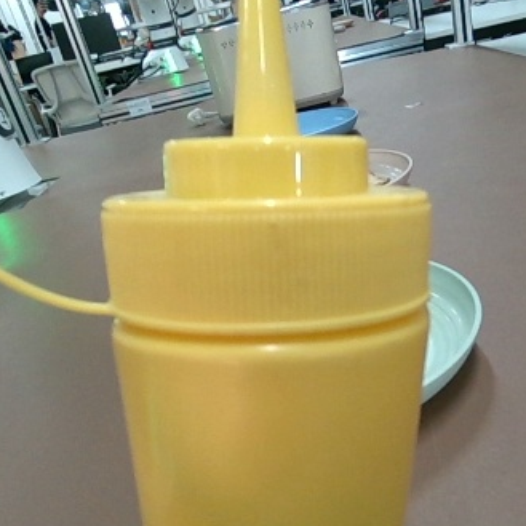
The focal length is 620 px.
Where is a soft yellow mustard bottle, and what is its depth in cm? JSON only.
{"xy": [269, 278], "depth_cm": 8.0}
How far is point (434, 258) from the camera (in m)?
0.48
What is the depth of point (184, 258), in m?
0.08
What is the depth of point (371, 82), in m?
1.34
